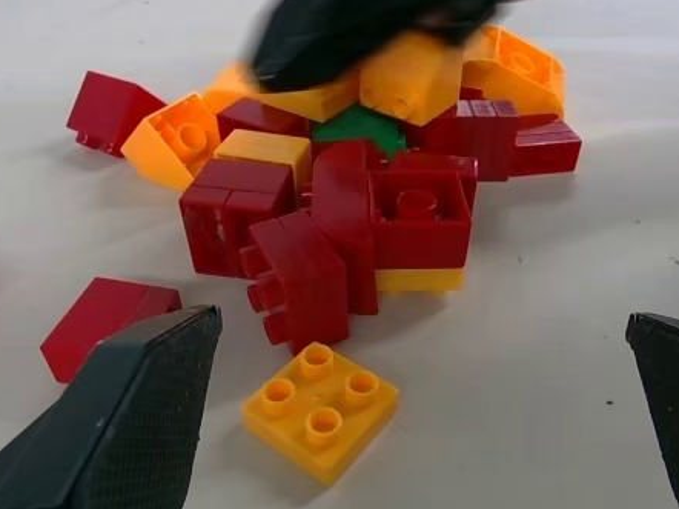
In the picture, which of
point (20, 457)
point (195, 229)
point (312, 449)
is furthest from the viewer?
point (195, 229)

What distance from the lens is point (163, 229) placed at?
24.3 centimetres

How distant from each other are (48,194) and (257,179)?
11.2 centimetres

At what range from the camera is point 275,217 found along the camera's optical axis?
0.198 m

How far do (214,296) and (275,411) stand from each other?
67 mm

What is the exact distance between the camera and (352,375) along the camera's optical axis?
164 mm

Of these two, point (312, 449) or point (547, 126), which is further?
point (547, 126)

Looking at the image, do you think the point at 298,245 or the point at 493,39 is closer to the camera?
the point at 298,245

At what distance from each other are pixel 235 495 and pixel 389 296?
83 mm

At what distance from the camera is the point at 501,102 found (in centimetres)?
24.5

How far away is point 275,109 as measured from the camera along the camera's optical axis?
24.4 centimetres

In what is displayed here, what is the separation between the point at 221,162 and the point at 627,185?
16.8 cm

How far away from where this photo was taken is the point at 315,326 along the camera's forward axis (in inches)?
7.15

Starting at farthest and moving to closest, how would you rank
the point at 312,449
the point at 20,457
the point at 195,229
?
the point at 195,229 > the point at 312,449 > the point at 20,457

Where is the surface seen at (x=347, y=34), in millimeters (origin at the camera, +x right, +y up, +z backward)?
(3, 68, -194)

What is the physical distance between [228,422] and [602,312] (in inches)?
4.92

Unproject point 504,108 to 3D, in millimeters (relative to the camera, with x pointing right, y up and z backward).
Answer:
(65, 58, -239)

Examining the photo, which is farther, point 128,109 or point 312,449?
point 128,109

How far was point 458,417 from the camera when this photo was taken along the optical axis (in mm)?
168

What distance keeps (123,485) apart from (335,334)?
0.403ft

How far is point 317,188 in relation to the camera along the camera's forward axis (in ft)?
0.652

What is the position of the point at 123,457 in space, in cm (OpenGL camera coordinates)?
(-2.3, -2.2, -6.6)

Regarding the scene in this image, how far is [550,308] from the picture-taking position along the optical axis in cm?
19.9
